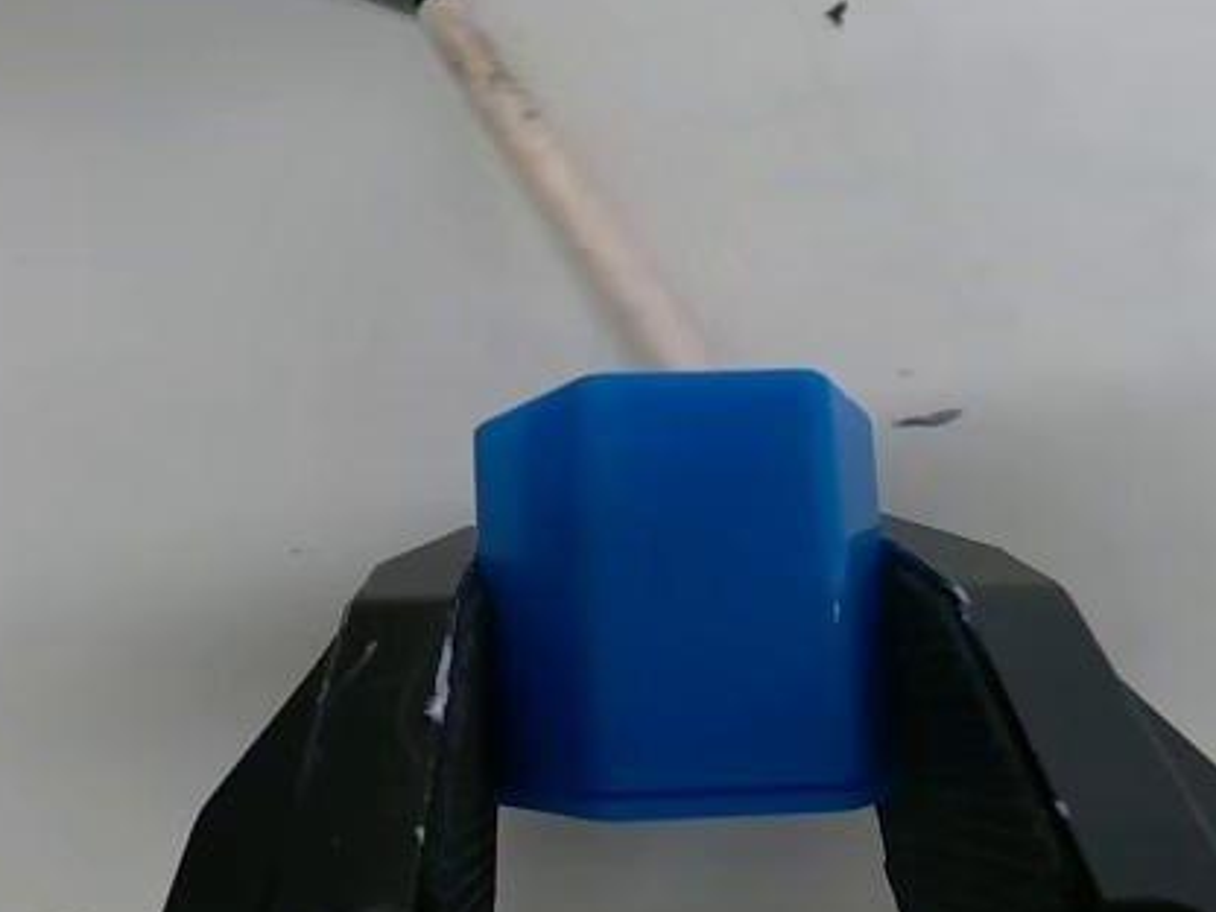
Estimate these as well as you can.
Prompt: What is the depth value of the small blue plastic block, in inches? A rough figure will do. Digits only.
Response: 3

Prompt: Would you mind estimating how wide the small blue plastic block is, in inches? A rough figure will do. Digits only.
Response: 1

